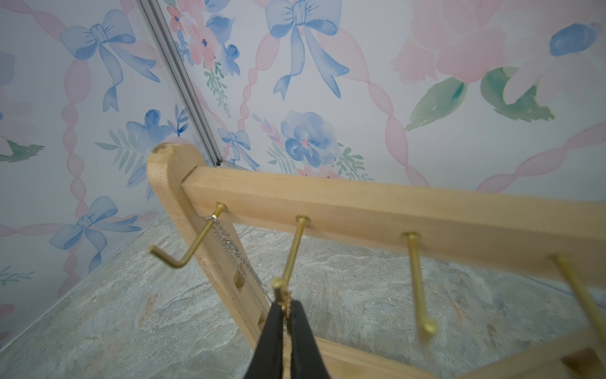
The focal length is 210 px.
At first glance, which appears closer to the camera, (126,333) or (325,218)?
(325,218)

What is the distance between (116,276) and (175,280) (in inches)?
6.17

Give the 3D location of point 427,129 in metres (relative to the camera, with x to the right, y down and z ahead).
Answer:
(0.221, -0.090, 0.340)

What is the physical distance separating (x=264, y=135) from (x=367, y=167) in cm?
27.9

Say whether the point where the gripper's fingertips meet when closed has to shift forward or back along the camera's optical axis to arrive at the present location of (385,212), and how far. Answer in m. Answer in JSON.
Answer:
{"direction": "back", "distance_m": 0.021}

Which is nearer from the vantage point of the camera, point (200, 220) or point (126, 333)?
point (200, 220)

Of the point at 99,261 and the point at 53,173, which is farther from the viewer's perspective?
the point at 99,261

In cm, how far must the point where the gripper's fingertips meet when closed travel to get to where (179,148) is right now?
8.6

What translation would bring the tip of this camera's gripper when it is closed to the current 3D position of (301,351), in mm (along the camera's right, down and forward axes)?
(3, -4, -29)

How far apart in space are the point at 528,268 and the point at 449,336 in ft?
1.211

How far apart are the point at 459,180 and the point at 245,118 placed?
1.606 feet

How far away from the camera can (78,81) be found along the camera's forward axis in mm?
449

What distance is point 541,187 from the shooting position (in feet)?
0.986

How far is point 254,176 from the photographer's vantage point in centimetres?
9.8

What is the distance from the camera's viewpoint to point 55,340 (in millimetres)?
414

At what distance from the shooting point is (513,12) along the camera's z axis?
0.228 m

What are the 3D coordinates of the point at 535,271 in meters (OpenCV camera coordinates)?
(0.079, 0.025, 0.068)

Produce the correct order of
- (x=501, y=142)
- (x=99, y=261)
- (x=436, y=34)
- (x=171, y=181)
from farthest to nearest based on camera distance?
1. (x=99, y=261)
2. (x=501, y=142)
3. (x=436, y=34)
4. (x=171, y=181)

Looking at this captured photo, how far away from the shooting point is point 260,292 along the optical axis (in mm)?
210

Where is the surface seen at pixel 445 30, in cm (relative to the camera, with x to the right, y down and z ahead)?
(19.5, -18.5, 26.4)

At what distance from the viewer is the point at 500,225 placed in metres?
0.064

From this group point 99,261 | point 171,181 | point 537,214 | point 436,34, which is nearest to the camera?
point 537,214

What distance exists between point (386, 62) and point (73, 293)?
2.520ft

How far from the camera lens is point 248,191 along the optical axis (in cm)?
9.2

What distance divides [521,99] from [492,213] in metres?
0.316

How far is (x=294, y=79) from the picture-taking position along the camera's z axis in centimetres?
42.3

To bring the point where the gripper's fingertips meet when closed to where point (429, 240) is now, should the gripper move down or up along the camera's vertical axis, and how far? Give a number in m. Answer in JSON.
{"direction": "up", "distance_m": 0.034}
